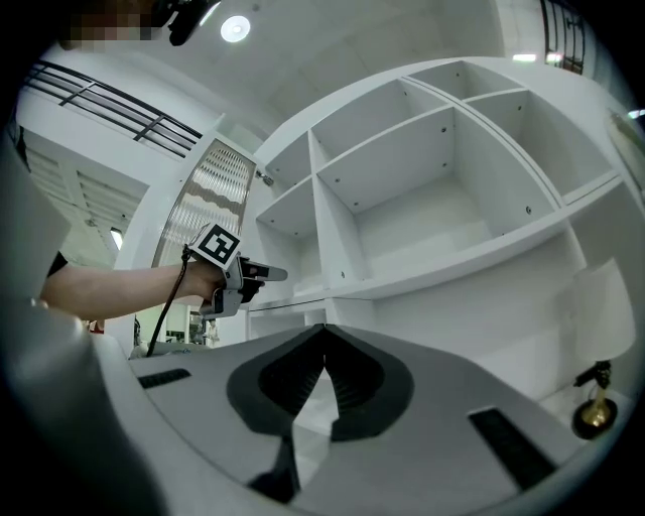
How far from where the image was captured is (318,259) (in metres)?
0.61

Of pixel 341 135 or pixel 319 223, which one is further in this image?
pixel 341 135

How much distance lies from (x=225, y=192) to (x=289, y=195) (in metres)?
0.23

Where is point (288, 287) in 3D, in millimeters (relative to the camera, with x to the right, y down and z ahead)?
(-131, 131, 562)

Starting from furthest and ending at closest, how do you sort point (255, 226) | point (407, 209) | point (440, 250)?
point (255, 226)
point (407, 209)
point (440, 250)

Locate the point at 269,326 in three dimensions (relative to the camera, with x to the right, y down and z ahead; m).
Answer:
(-0.164, 0.223, 0.425)

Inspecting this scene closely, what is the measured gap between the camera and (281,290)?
52.7 cm

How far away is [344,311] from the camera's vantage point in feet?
0.90

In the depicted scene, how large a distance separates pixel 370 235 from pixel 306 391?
49.5 cm

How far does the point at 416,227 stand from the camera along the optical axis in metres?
0.42

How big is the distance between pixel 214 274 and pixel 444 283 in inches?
20.75

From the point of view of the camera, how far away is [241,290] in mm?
278

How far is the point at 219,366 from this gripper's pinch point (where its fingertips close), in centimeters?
7.1

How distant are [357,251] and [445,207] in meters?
0.31

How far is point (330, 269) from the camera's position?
28.6cm

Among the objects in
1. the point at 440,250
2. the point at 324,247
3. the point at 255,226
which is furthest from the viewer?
the point at 255,226

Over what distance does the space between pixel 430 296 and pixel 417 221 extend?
0.23 meters

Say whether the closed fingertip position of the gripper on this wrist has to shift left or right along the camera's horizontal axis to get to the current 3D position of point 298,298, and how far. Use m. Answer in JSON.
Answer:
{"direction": "left", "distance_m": 0.042}

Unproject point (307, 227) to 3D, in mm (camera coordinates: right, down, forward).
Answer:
(-64, -109, 626)

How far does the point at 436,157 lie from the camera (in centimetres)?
33.4

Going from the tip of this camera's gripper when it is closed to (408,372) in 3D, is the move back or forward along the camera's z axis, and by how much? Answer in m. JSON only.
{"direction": "back", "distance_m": 0.064}

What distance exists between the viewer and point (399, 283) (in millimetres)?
217

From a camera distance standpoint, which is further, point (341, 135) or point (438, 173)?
point (341, 135)

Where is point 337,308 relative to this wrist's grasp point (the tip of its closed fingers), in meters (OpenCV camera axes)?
(0.031, 0.045, 0.152)

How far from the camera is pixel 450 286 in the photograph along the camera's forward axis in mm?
330

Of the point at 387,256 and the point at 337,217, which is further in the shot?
the point at 387,256

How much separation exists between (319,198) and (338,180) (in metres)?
0.11
